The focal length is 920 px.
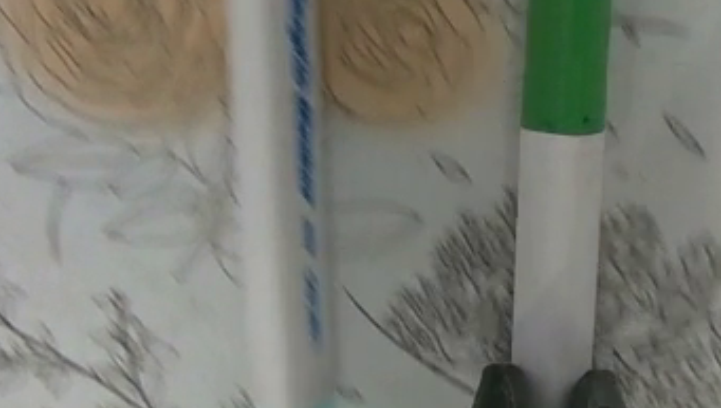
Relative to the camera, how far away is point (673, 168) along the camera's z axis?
0.14 m

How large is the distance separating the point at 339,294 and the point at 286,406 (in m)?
0.02

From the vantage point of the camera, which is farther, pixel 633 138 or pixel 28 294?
pixel 28 294

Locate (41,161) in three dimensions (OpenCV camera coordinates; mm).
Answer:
(-48, -6, 158)

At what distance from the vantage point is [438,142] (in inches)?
5.71

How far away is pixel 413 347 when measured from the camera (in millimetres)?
152

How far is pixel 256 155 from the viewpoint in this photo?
0.462ft

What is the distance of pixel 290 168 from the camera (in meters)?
0.14

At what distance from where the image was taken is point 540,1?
0.13 m

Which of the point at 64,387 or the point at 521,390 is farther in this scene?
the point at 64,387

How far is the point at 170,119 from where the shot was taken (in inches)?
6.00

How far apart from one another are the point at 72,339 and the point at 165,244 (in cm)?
2.3

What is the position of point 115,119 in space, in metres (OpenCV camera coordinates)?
(-0.037, -0.013, 0.154)

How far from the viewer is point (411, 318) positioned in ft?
0.49

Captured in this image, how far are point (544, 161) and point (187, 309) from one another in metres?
0.07

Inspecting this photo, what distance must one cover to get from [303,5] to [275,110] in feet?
0.05

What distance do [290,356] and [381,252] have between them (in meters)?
0.02

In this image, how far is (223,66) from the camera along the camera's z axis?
0.15 m

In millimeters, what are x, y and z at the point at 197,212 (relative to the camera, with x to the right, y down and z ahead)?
(-25, 2, 154)

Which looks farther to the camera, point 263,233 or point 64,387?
point 64,387

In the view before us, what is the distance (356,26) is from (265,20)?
0.01 m
